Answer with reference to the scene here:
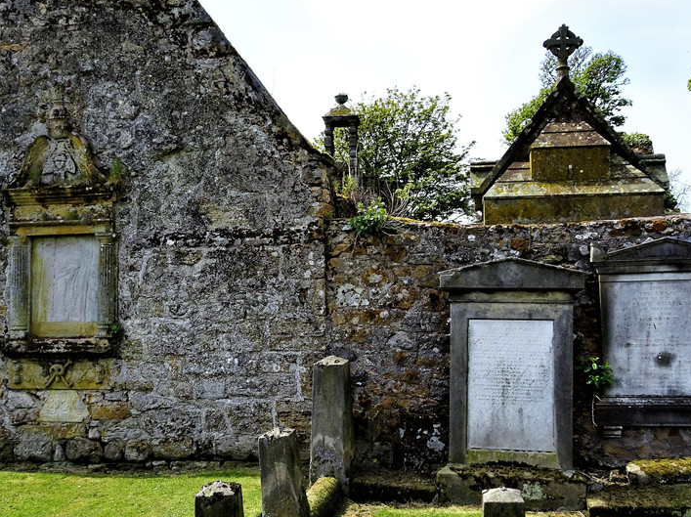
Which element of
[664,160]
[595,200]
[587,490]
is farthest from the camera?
[664,160]

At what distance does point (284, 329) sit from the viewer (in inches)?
263

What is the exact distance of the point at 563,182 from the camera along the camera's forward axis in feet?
31.0

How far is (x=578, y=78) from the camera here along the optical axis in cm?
2826

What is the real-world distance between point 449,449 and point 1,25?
6.92 m

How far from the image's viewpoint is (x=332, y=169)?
6.86 m

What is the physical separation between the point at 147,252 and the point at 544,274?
13.6 feet

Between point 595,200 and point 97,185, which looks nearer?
point 97,185

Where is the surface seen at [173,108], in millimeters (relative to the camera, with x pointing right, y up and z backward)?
(-1888, 1636, -7038)

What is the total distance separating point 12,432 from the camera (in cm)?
703

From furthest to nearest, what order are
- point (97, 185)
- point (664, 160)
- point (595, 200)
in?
point (664, 160) > point (595, 200) > point (97, 185)

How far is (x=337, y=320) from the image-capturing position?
660 centimetres

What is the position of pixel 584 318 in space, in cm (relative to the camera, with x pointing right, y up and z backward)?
(230, -58, -614)

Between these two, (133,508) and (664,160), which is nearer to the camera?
(133,508)

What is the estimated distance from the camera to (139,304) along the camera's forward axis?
6.93 meters

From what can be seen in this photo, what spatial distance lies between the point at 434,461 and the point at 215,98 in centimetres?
446

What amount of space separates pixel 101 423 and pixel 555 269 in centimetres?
500

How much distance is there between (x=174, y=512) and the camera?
5.25 m

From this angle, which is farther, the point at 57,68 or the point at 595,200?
the point at 595,200

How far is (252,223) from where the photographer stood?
22.4 feet

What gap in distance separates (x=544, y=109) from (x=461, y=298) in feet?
16.7

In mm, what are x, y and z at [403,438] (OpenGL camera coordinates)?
(577, -1803, -6334)

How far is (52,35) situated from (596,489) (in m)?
7.43
